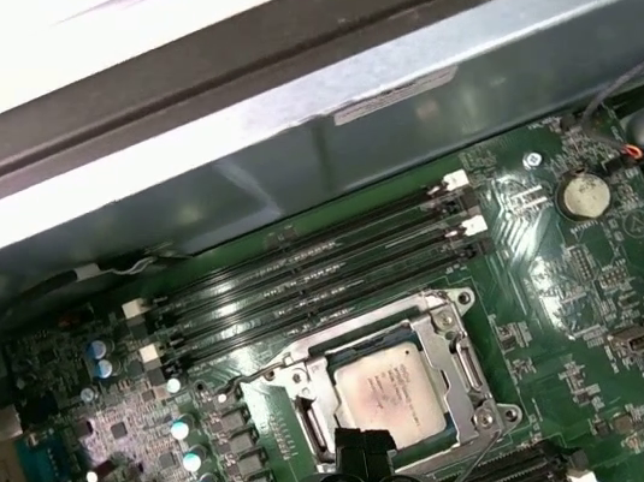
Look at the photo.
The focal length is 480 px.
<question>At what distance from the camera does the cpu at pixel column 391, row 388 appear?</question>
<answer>205 millimetres</answer>
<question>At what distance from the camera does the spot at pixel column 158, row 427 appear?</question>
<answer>217 millimetres</answer>
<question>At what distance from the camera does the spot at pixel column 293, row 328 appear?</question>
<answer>215 millimetres</answer>
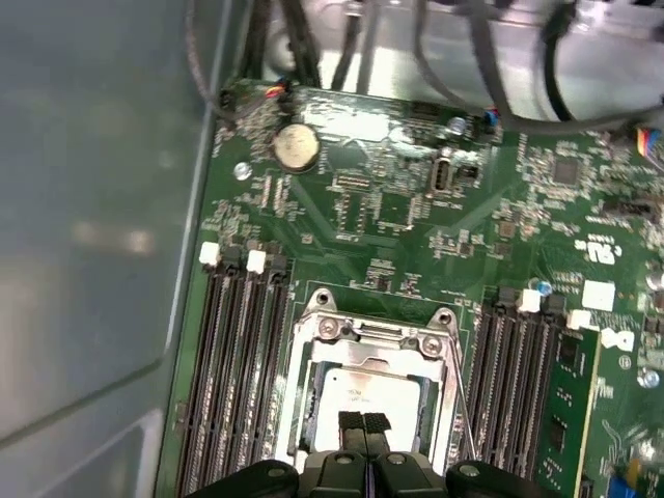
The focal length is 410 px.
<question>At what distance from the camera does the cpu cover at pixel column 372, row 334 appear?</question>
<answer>180 millimetres</answer>
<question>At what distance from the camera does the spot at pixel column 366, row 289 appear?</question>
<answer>187 millimetres</answer>
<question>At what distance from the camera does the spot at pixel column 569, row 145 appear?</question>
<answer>185 millimetres</answer>
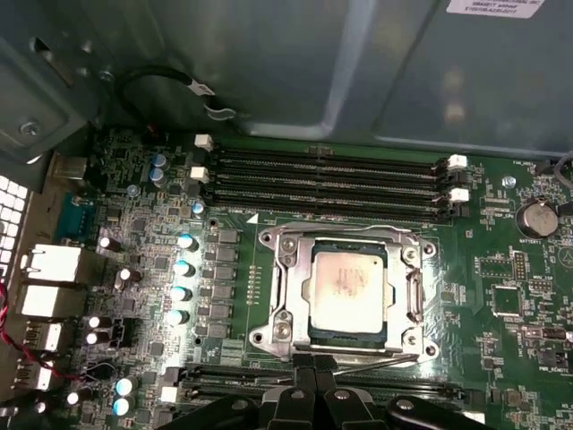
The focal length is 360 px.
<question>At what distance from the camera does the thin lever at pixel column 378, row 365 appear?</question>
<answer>188 millimetres</answer>
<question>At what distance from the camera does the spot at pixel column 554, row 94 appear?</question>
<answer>164 millimetres</answer>
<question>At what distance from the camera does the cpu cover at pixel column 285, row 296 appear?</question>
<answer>194 millimetres</answer>
